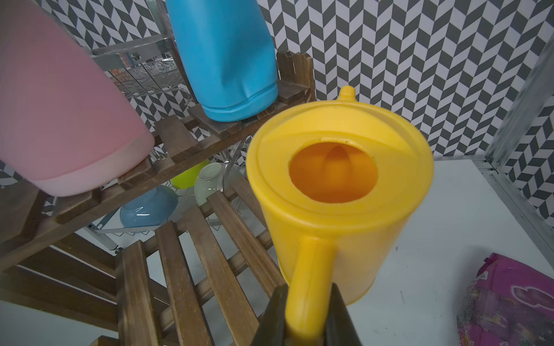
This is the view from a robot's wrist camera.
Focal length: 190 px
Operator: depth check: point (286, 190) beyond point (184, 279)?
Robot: No.
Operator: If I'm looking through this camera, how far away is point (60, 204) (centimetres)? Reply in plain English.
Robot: In this image, the depth of point (60, 204) is roughly 14.1cm.
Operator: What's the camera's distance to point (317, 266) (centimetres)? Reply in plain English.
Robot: Point (317, 266) has a depth from the camera of 6.4cm.
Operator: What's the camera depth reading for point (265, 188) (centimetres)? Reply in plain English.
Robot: The distance from the camera to point (265, 188) comes out to 7.7cm.
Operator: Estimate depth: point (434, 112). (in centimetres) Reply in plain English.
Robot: The picture puts point (434, 112) at a depth of 44.3cm.
